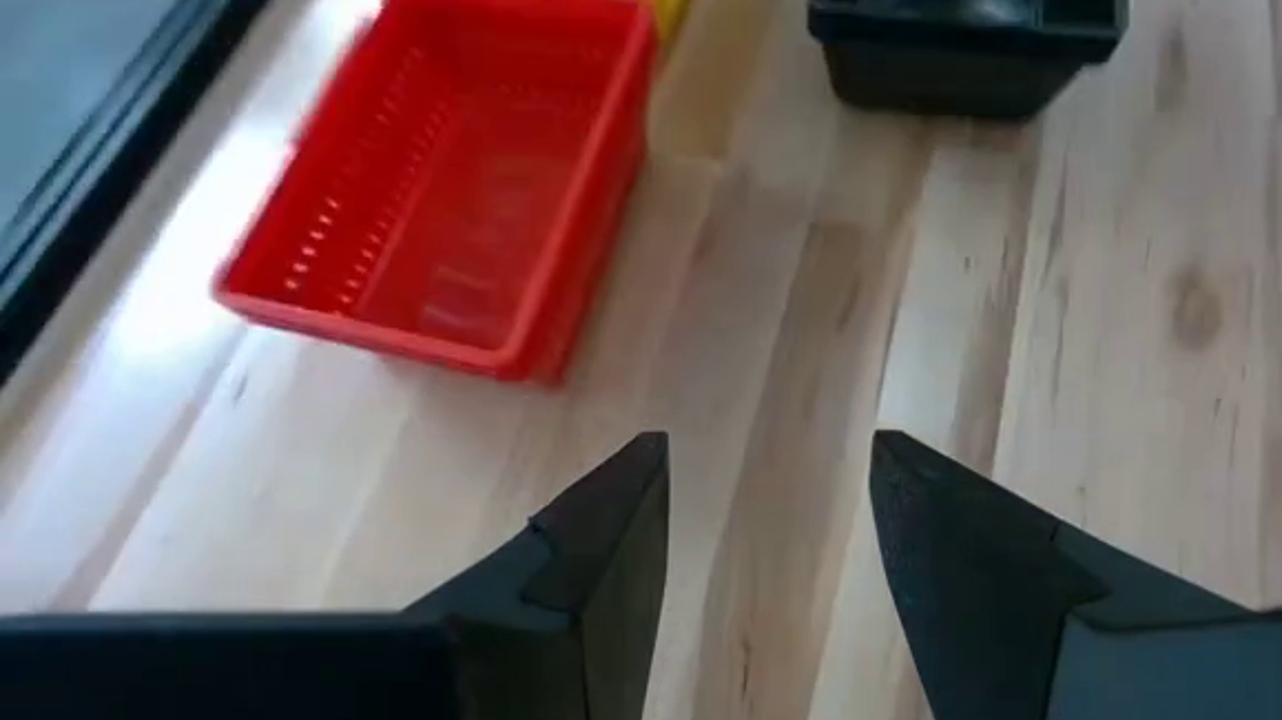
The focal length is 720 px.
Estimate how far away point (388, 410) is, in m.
0.29
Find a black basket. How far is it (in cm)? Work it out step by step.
Location: (962, 23)
Edges: (811, 28), (1123, 28)
Apparent size = 1123 - 811 = 312 px
True size ≈ 11.0 cm
Distance = focal length · true size / apparent size = 720 · 11.0 / 312 = 25.4 cm
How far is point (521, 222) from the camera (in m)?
0.31
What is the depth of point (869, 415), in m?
0.27
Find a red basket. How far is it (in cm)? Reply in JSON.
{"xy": [426, 247], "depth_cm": 30.3}
